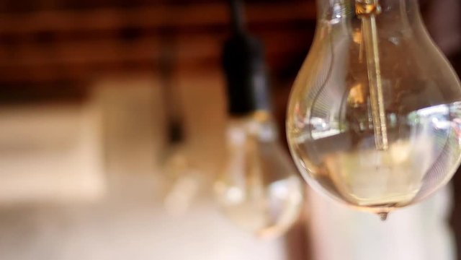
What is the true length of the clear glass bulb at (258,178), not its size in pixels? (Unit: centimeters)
10 cm or so.
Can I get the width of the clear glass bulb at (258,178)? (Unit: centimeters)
Looks like 7 cm.
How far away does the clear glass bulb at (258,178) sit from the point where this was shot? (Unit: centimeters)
About 86 cm from the camera.
